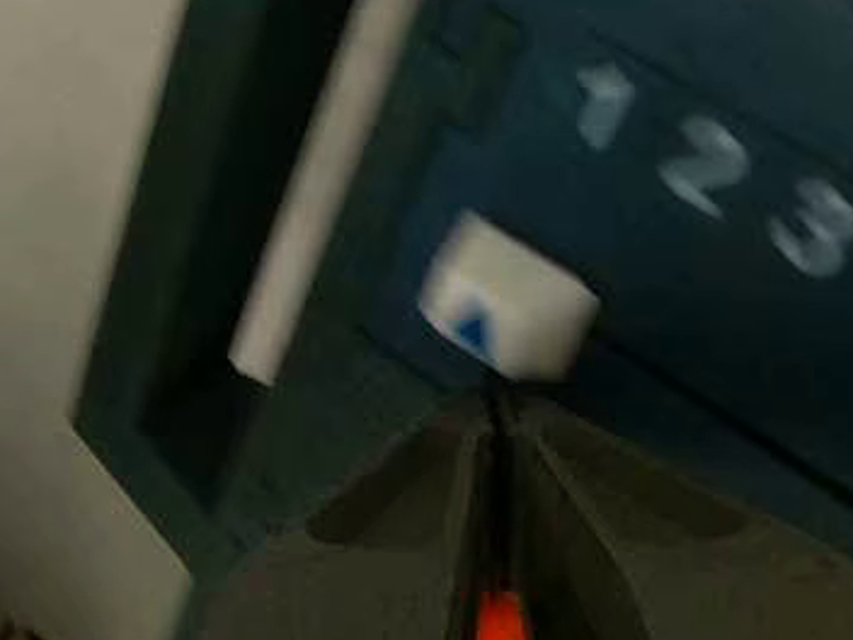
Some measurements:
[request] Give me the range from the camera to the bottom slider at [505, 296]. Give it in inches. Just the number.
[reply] 5.2
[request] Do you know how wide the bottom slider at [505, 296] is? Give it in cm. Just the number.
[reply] 1.6
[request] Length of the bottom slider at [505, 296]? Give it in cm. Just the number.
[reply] 2.2
